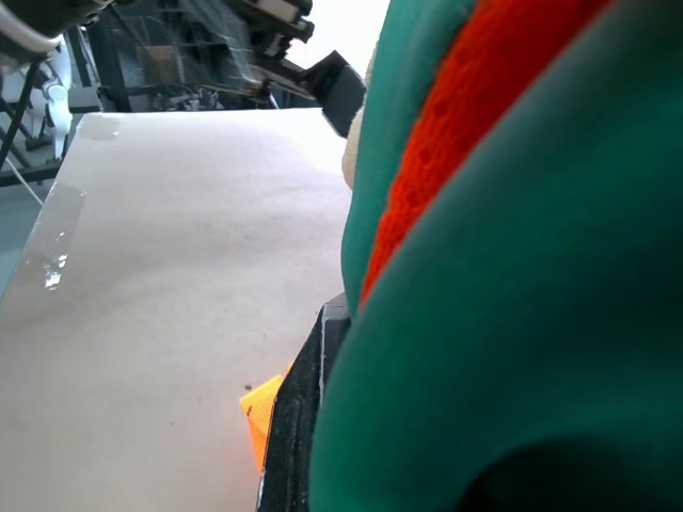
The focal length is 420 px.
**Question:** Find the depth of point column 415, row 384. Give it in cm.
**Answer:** 6.0

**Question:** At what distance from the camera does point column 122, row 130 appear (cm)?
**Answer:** 55.8

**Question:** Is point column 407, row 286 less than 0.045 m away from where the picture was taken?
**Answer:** No

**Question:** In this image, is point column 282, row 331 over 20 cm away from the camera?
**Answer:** Yes

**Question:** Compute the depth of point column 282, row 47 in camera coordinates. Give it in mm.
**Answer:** 186

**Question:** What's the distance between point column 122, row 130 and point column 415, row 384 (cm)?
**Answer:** 60.8

